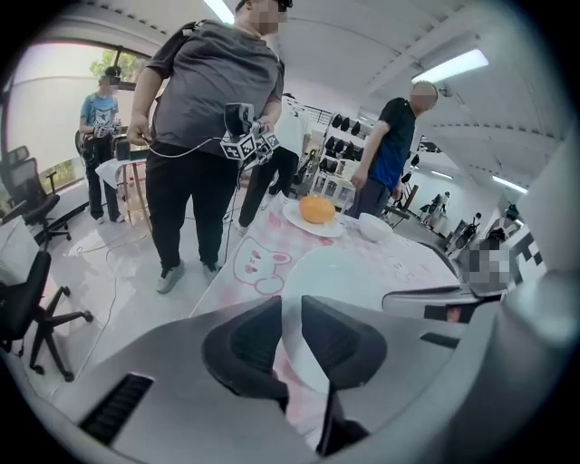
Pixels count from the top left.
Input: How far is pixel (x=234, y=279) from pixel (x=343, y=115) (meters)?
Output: Roughly 3.045 m.
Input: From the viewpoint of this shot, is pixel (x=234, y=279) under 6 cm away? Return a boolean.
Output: false
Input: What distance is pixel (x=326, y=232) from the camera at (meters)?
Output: Close to 0.308 m.
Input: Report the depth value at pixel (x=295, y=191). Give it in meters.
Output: Estimated at 3.181 m.
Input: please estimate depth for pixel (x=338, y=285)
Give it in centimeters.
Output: I'd estimate 13.8 cm.
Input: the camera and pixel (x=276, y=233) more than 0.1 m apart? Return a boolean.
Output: true
